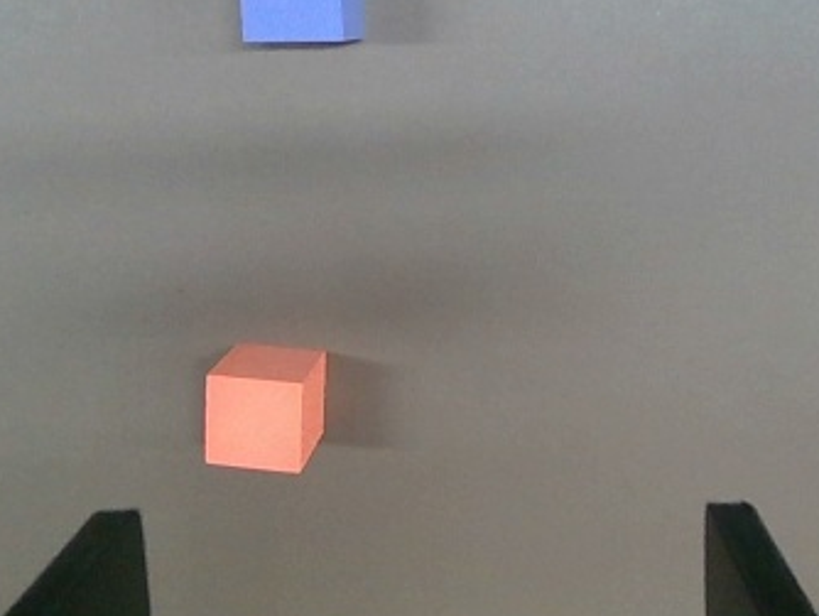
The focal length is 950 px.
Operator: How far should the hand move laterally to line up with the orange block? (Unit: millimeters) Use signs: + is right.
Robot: -125
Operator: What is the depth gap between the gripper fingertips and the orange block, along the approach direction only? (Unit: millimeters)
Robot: 414
